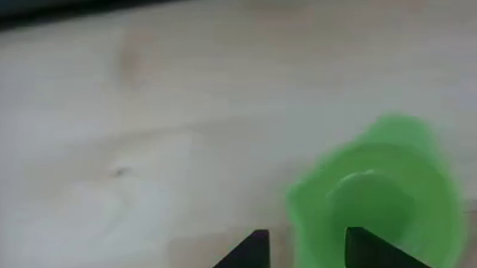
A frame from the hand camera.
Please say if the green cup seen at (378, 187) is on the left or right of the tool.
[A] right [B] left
[A] right

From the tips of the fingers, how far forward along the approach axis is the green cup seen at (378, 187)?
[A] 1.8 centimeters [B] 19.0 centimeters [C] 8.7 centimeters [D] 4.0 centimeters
[D] 4.0 centimeters

